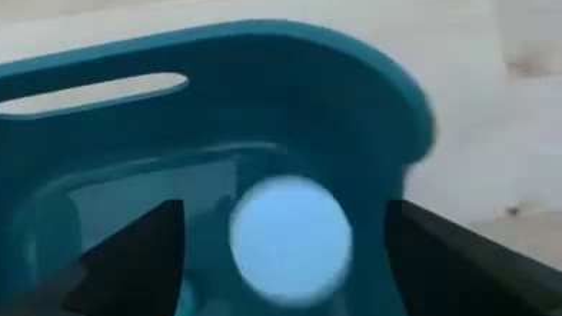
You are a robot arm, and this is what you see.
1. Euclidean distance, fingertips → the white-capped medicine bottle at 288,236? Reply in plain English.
The white-capped medicine bottle at 288,236 lies roughly 1.0 cm from the fingertips.
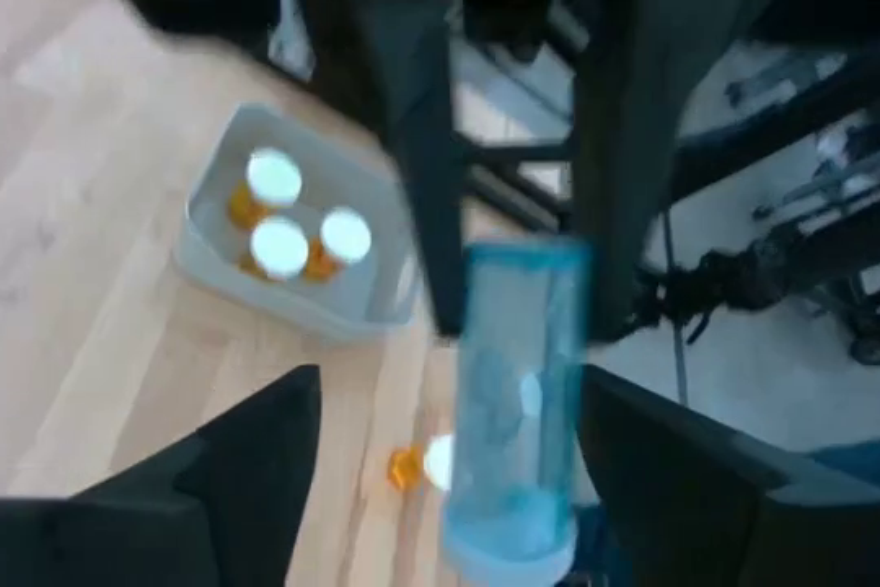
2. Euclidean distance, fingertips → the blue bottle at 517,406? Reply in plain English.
The blue bottle at 517,406 lies roughly 1.9 cm from the fingertips.
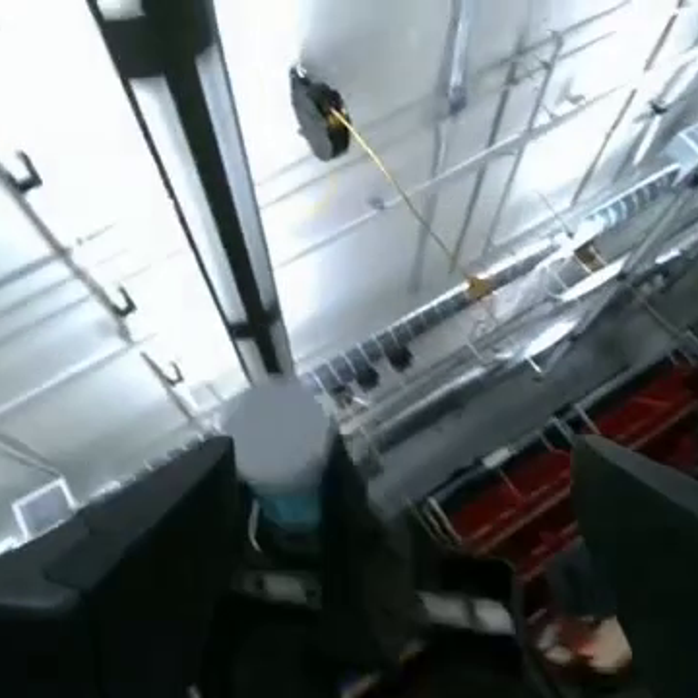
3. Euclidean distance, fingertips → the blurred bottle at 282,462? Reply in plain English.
The blurred bottle at 282,462 lies roughly 4.8 cm from the fingertips.
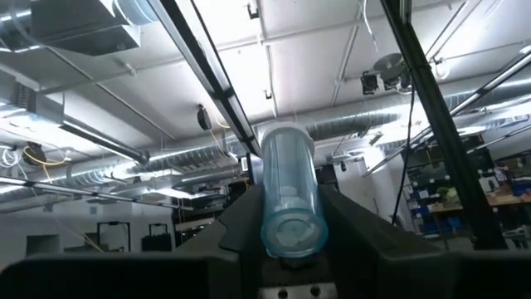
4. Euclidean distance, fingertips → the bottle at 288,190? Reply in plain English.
The bottle at 288,190 lies roughly 1.7 cm from the fingertips.
